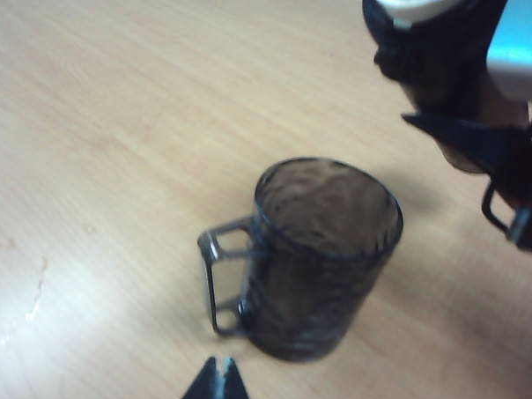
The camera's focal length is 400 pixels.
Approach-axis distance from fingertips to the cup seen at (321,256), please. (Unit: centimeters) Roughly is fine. The forward distance from the fingertips along the gripper's axis to the cup seen at (321,256) is 8 cm.
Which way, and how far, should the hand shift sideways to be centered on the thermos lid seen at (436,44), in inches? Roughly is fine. Centering the tool tip on the thermos lid seen at (436,44) calls for a sideways translation of 3 in to the right.
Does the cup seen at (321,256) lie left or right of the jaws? To bring the tool in line with the cup seen at (321,256), nudge it right.
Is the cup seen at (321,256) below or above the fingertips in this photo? In the photo, the cup seen at (321,256) is above the fingertips.
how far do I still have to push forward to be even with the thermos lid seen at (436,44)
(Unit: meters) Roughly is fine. The along-axis distance from the fingertips to the thermos lid seen at (436,44) works out to 0.11 m.
